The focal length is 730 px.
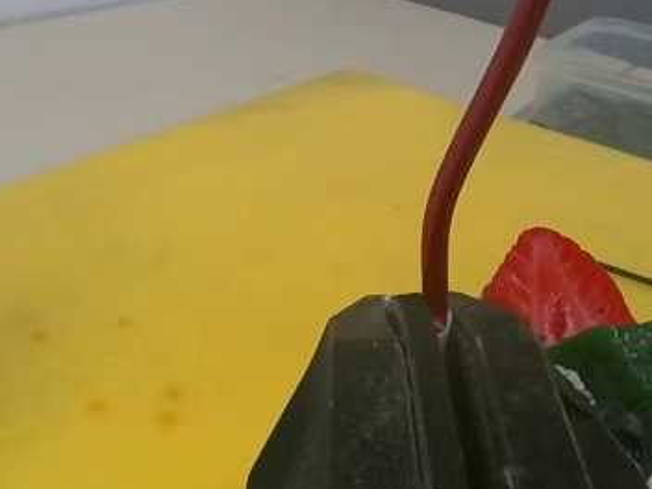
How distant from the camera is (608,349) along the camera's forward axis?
0.389 ft

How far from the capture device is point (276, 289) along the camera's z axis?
28.2cm

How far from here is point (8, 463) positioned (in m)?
0.203

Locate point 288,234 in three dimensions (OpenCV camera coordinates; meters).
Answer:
(-0.016, -0.004, 0.318)

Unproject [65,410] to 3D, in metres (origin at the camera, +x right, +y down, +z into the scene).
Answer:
(-0.078, 0.050, 0.222)

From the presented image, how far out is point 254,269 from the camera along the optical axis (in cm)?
29.4

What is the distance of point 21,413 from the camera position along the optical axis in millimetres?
219

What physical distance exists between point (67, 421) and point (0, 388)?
27mm

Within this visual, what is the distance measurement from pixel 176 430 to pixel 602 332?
0.457ft

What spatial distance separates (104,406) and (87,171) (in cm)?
16.2

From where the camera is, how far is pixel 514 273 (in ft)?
0.464

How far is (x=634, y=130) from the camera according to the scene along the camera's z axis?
1.405 feet

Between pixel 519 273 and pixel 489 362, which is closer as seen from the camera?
pixel 489 362

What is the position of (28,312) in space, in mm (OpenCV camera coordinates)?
(-105, 24, 261)

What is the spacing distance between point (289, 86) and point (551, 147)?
0.620ft

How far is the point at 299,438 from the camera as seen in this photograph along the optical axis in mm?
65

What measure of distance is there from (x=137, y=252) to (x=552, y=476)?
258 millimetres

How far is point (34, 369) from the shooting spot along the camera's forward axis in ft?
0.774
